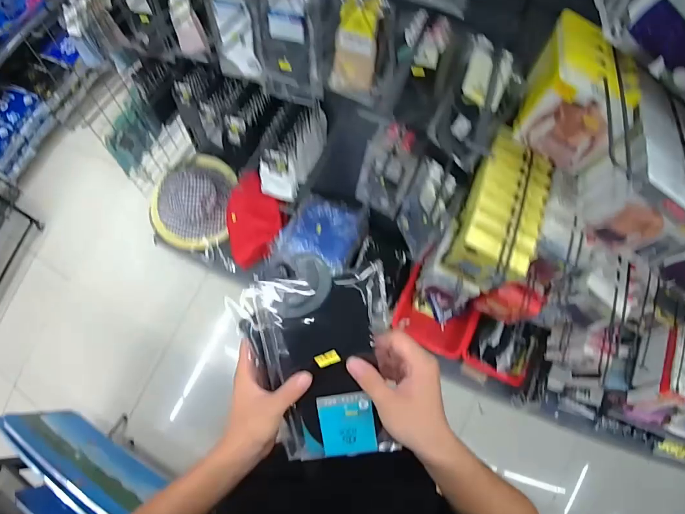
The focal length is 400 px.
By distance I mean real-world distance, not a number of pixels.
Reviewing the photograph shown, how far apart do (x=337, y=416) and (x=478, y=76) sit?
22.11 inches

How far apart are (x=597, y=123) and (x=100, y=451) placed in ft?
4.73

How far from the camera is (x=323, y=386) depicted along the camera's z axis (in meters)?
0.38

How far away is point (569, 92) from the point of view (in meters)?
0.44

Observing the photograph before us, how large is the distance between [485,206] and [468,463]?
46.3cm

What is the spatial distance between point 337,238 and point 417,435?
0.98 m

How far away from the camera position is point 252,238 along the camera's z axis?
1.37 metres

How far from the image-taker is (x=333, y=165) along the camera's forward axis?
1199mm

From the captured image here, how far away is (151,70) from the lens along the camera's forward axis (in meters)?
0.92

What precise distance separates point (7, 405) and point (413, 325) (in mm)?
1750

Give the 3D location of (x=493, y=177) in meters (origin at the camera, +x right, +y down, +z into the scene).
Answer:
(0.290, -0.145, 0.711)

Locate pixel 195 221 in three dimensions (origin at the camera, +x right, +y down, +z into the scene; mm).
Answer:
(-517, -124, 1347)

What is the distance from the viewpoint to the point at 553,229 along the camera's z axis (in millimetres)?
707

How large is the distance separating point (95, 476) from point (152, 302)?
0.86 m

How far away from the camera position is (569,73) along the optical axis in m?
0.42

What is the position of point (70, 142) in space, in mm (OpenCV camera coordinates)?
(-1455, -636, 1744)

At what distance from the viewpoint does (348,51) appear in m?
0.65

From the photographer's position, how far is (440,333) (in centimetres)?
135.9
